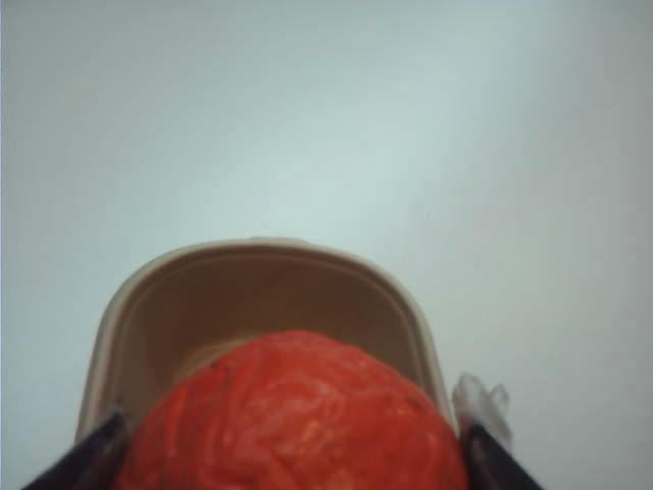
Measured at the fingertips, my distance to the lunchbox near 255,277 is 4 in.
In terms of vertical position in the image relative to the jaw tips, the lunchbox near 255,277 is further up.
